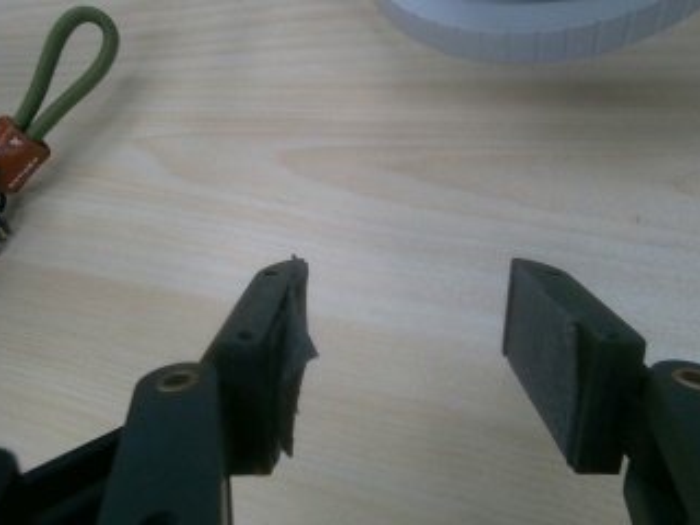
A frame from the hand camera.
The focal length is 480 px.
range delta the surface at x=587, y=173 minus the surface at x=659, y=486 (inches): 4
range delta the surface at x=154, y=77 minus the surface at x=394, y=114 (inches): 2
range delta the surface at x=232, y=145 minus the surface at x=502, y=235 (inches): 2
the surface at x=587, y=173 to the surface at x=154, y=77 dist (inches): 8
the surface at x=106, y=162 range from camera (inches): 9
